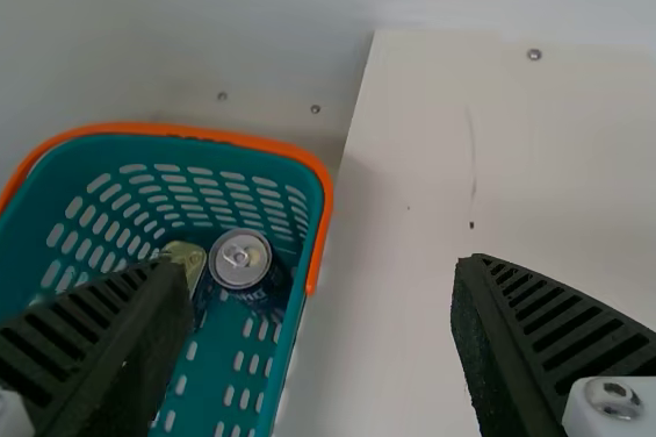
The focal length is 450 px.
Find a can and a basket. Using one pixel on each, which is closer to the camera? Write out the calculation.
Can: pixel (244, 264), depth ≈ 38.3 cm
Basket: pixel (121, 191), depth ≈ 46.3 cm
Comparison: 38.3 < 46.3
Answer: can
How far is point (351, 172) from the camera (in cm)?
42.9
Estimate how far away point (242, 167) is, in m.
0.421
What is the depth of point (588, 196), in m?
0.406
